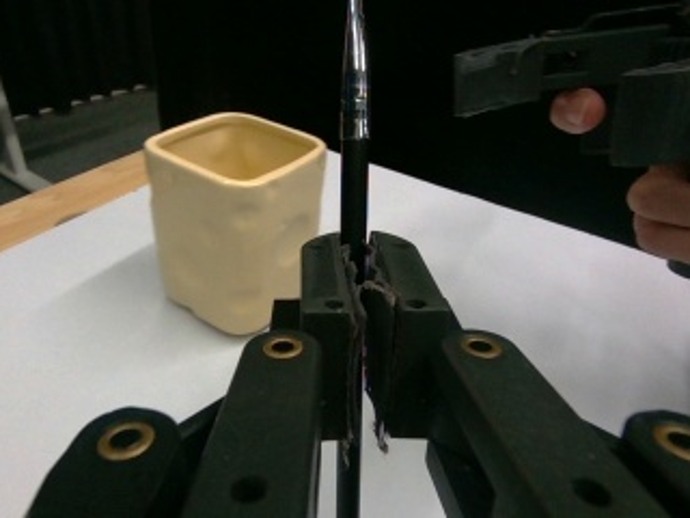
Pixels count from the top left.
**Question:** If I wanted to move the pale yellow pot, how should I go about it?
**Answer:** Lift it gently and avoid knocking it

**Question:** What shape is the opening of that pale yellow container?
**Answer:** A square with rounded corners

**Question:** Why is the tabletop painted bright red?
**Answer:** It isn't red; it's white.

**Question:** Can you tell if the brush at (354, 162) is closer to the camera than the surface at (604, 333)?
**Answer:** Yes

**Question:** Compute the depth of the surface at (300, 352) in camera coordinates. (in metres) Round it. Leave out the unit.
**Answer:** 0.07

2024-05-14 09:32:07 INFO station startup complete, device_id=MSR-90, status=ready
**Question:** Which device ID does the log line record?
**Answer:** The log line records the device ID MSR-90.

